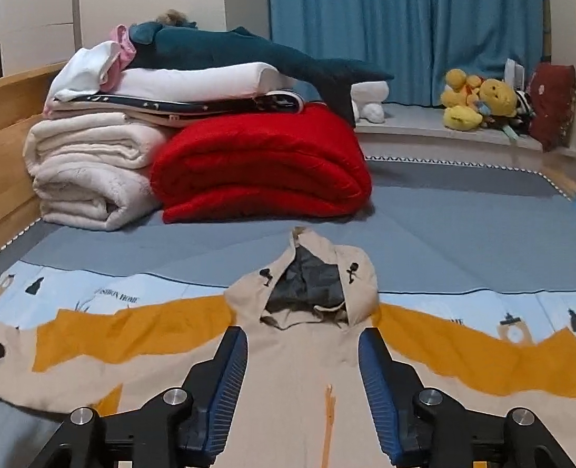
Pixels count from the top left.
Of point (443, 384) and point (140, 202), the one in front from the camera's view is point (443, 384).
A string stretched from point (184, 331) to point (443, 384) would measure 41.0 cm.
Between point (77, 170) and point (184, 331), the one that lies farther from the camera is point (77, 170).
The distance between the camera and point (52, 202) comes out to 93.6 cm.
